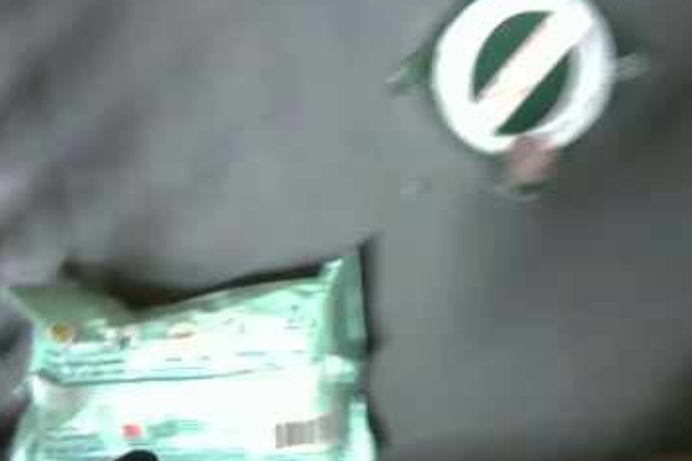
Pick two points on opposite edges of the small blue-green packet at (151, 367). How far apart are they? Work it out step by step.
Actual size: about 11.7 cm
Opposite edges: (28, 372), (364, 361)
Size in the image = sqrt((364 - 28)^2 + (372 - 361)^2) = 336 px
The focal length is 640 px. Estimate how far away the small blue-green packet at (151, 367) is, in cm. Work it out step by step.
Distance = focal length * actual size / size in the image = 640 * 11.7 / 336 = 22.3 cm
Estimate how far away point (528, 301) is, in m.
0.262
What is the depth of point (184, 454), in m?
0.227
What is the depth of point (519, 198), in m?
0.254
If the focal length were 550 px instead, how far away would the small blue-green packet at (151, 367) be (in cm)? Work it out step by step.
Distance = focal length * actual size / size in the image = 550 * 11.7 / 336 = 19.2 cm
